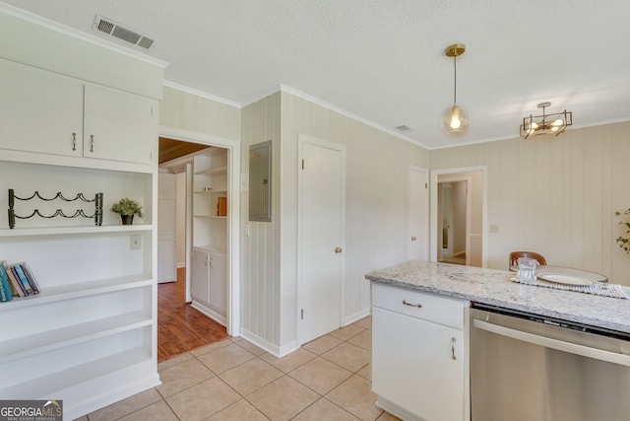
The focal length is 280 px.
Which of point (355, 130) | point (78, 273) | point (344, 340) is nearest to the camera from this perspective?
point (78, 273)

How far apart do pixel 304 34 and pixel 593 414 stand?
8.16 ft

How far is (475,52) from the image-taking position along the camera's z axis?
207cm

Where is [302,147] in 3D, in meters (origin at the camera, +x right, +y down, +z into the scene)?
(-0.12, -0.63, 2.80)

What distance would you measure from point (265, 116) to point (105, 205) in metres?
1.56

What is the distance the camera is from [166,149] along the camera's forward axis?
5117mm

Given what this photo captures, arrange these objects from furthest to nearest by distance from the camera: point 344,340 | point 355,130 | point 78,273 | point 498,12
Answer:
point 355,130, point 344,340, point 78,273, point 498,12

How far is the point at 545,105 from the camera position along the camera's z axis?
3072mm

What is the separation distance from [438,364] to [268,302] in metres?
1.61

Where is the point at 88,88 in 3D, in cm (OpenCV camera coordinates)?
(-154, -83, 191)

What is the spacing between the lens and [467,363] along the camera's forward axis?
151 centimetres

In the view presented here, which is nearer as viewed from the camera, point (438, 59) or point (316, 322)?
point (438, 59)

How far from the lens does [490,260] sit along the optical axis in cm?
442

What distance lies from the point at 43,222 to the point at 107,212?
14.5 inches

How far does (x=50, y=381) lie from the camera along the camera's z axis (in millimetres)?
1889

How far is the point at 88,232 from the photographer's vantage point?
194 centimetres

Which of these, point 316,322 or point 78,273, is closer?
point 78,273

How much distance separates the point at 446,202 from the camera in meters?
7.99

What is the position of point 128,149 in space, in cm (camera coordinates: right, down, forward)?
(-138, -45, 208)

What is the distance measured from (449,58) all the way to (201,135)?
2258 mm

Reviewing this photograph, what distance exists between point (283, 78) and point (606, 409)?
9.23ft

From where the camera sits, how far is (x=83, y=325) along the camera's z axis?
206 centimetres
